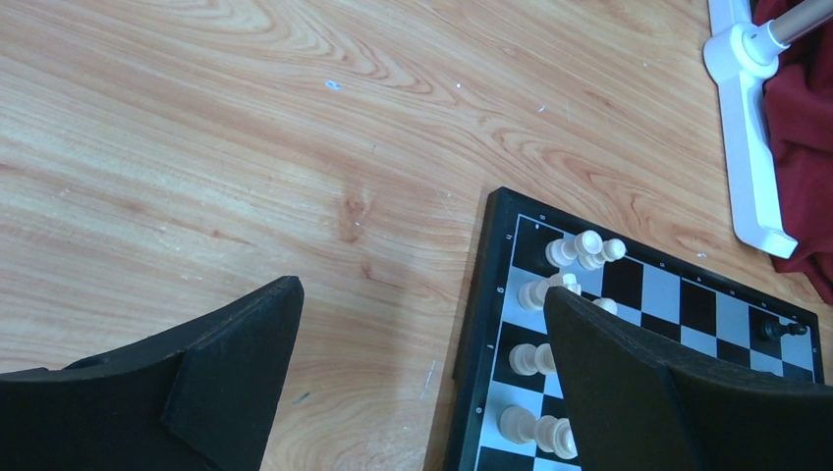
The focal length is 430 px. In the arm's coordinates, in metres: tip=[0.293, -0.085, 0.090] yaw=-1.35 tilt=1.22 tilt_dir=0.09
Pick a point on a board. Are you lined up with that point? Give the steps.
Board: at (678, 299)
Spot straight below the gripper: (370, 320)
Offset right in the image ≈ 0.200 m
Offset up in the image ≈ 0.024 m
Image right, in the arm's axes = (cos(yaw), sin(yaw)) = (cos(-1.35), sin(-1.35)) = (0.219, -0.976)
Image up, in the arm's axes = (-sin(yaw), cos(yaw)) = (0.976, 0.219)
Move = offset right × image right + offset up × image up = 0.200 × (0.219, -0.976) + 0.024 × (0.976, 0.219) = (0.067, -0.190) m
New position = tip + move = (0.293, -0.085) + (0.067, -0.190) = (0.360, -0.275) m
Length of the move = √(0.067² + (-0.190)²) = 0.201 m
Lined up (within 0.02 m)? 0.201 ≥ 0.02, so no
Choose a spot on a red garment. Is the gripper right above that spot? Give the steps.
Red garment: at (800, 87)
Spot straight below the gripper: (370, 320)
Offset right in the image ≈ 0.355 m
Offset up in the image ≈ 0.218 m
Image right, in the arm's axes = (cos(yaw), sin(yaw)) = (cos(-1.35), sin(-1.35)) = (0.219, -0.976)
Image up, in the arm's axes = (-sin(yaw), cos(yaw)) = (0.976, 0.219)
Move = offset right × image right + offset up × image up = 0.355 × (0.219, -0.976) + 0.218 × (0.976, 0.219) = (0.291, -0.299) m
New position = tip + move = (0.293, -0.085) + (0.291, -0.299) = (0.584, -0.384) m
Length of the move = √(0.291² + (-0.299)²) = 0.417 m
Lined up (within 0.02 m)? 0.417 ≥ 0.02, so no
